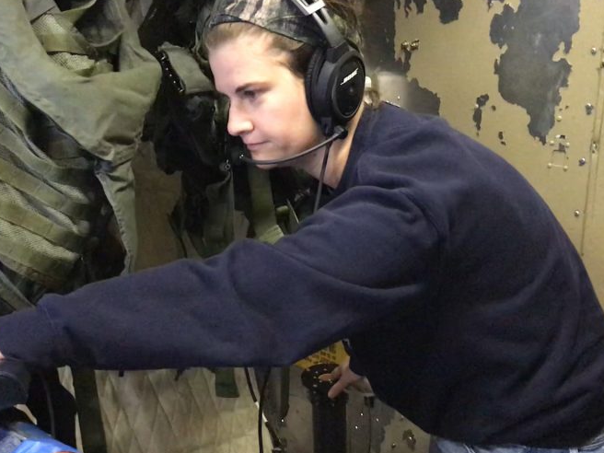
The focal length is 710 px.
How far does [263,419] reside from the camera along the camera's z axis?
187 centimetres

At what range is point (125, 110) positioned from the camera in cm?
100

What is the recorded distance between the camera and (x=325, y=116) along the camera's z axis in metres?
0.86

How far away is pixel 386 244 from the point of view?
2.22ft

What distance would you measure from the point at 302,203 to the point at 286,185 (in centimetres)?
5

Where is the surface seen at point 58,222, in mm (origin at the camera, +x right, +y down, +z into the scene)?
(-347, -6, 1007)

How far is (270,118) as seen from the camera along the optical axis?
2.89 ft

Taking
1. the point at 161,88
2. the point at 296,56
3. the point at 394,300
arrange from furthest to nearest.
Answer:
the point at 161,88 → the point at 296,56 → the point at 394,300

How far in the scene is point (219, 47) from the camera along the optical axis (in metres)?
0.88

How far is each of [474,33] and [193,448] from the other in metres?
1.11

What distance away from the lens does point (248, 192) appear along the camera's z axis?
4.50 ft

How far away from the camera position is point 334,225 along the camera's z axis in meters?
0.69

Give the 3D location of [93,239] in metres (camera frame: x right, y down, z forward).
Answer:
(-0.32, 0.02, 1.08)

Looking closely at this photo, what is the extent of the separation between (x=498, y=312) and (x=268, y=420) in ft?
3.87

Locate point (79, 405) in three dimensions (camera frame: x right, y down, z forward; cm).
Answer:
(-38, 31, 122)

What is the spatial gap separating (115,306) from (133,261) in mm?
436

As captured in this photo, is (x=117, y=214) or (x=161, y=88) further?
(x=161, y=88)

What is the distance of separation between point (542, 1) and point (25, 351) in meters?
1.03

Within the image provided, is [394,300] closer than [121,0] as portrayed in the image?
Yes

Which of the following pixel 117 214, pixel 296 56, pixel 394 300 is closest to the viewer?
pixel 394 300

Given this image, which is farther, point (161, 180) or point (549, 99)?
point (161, 180)

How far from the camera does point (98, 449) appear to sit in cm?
122

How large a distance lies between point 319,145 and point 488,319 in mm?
291
